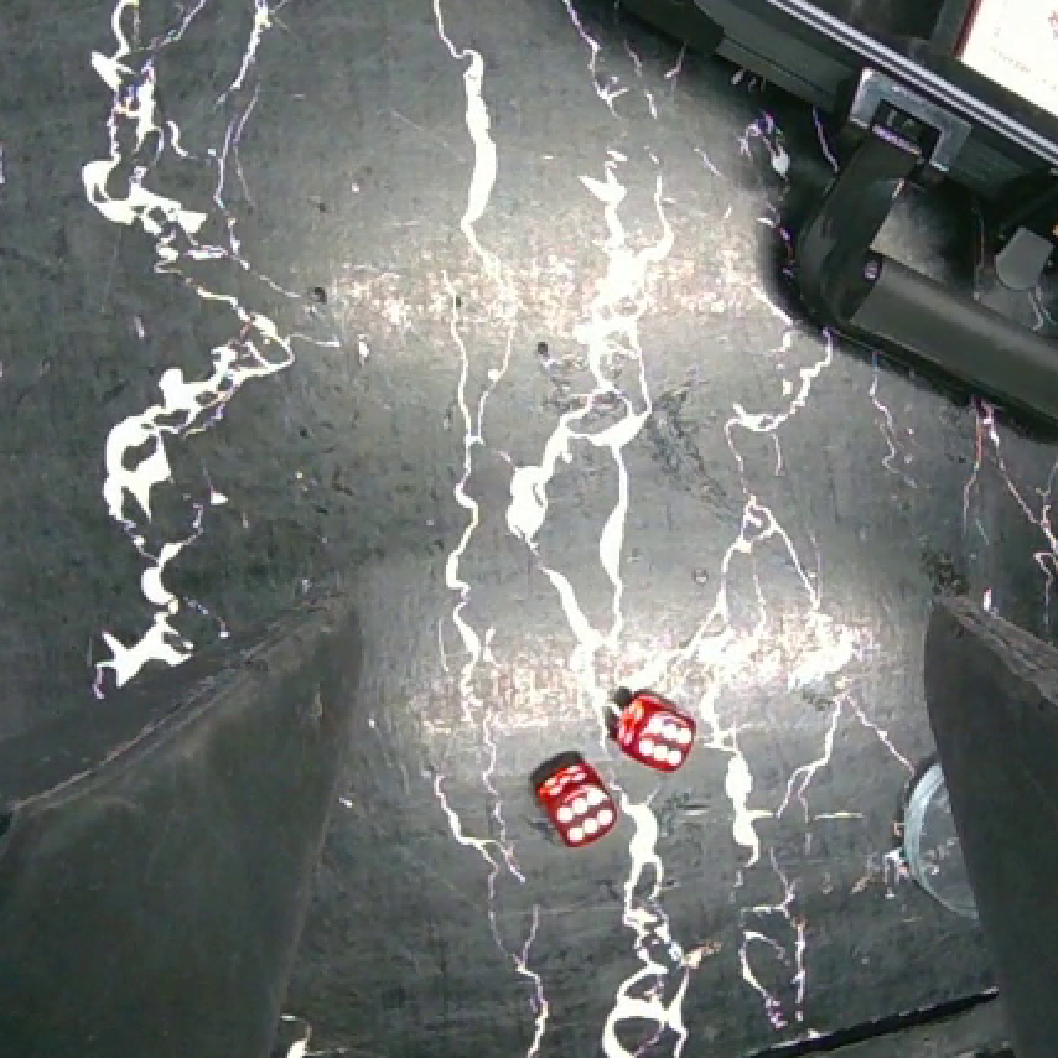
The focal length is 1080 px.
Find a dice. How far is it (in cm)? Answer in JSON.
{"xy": [655, 729], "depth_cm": 31.3}
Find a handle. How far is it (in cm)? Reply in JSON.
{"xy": [903, 313], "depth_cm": 32.5}
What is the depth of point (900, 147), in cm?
30.0
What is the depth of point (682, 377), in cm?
32.7
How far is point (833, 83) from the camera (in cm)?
30.5
